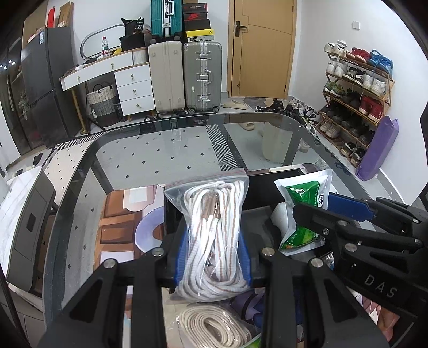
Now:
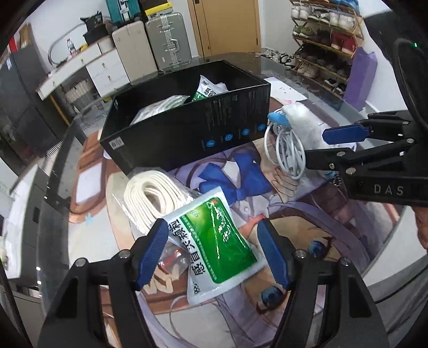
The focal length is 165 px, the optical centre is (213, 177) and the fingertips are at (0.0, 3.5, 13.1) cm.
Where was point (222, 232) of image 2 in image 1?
out of view
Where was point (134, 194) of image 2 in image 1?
[194, 324]
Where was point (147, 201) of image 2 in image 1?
[210, 335]
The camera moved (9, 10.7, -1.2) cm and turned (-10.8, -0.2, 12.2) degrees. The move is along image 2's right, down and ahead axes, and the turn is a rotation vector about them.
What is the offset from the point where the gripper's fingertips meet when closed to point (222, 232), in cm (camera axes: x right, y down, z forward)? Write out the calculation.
Match in image 1: out of view, so can't triangulate
Depth ≈ 12.5 cm
Right of the camera ≈ 0.8 cm
Down from the camera ≈ 4.3 cm
From the fingertips = (right, down, depth) - fingertips = (0.8, 4.3, 12.5) - (0.0, 3.5, 13.1) = (0.8, 0.8, -0.6) cm
Between the fingers? yes
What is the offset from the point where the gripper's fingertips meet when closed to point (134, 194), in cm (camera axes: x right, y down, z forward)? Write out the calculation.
Match in image 1: (194, 324)
Lens distortion: too large to triangulate
Depth ≈ 14.9 cm
Right of the camera ≈ -7.7 cm
Down from the camera ≈ 1.6 cm
From the fingertips = (right, down, depth) - fingertips = (-7.7, 1.6, 14.9) - (0.0, 3.5, 13.1) = (-7.7, -1.9, 1.8) cm
Between the fingers? no
